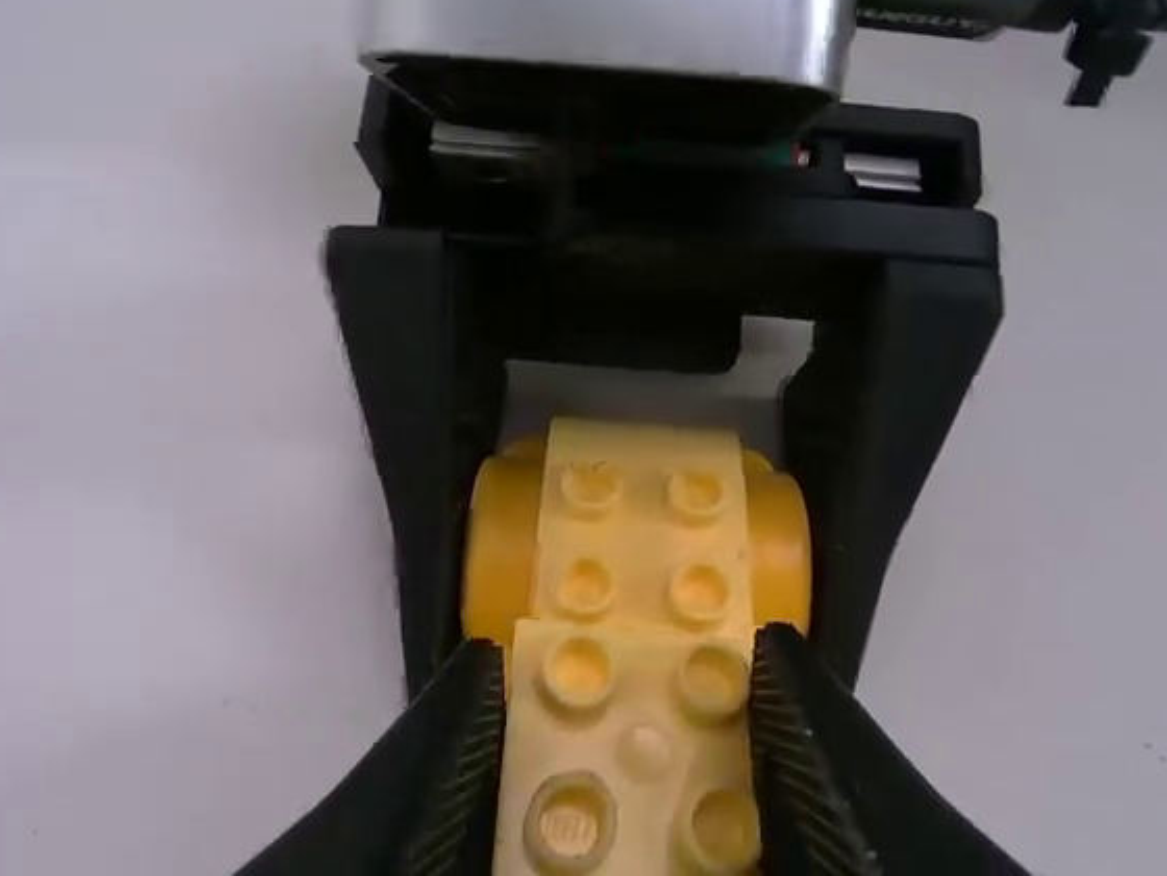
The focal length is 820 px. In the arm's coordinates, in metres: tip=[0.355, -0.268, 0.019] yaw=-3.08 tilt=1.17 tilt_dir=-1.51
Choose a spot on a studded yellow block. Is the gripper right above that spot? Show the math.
Studded yellow block: pixel (642, 743)
Going straight down, the gripper lands at: (628, 704)
Offset right in the picture ≈ 0.002 m
Offset up in the picture ≈ -0.005 m
Picture right, in the arm's axes = (cos(yaw), sin(yaw)) = (cos(-3.08), sin(-3.08)) = (-0.998, -0.062)
Picture up, in the arm's axes = (-sin(yaw), cos(yaw)) = (0.062, -0.998)
Move = offset right × picture right + offset up × picture up = 0.002 × (-0.998, -0.062) + (-0.005) × (0.062, -0.998) = (-0.002, 0.005) m
Target = tip + move = (0.355, -0.268) + (-0.002, 0.005) = (0.353, -0.263) m
Length of the move = √((-0.002)² + 0.005²) = 0.005 m
Lined up (within 0.02 m)? 0.005 < 0.02, so yes
